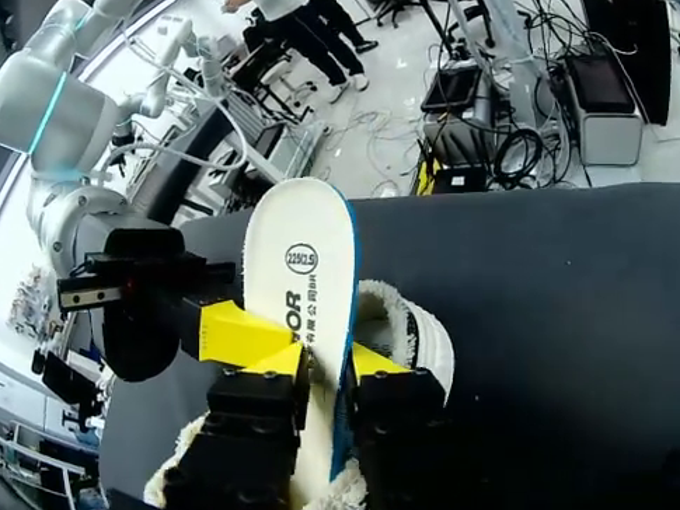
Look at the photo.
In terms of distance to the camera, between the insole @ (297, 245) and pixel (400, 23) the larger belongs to pixel (400, 23).
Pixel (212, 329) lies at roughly 11cm from the camera.
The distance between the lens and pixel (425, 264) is 19cm.
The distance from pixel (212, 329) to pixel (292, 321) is 3cm.
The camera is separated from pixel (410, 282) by 19cm.
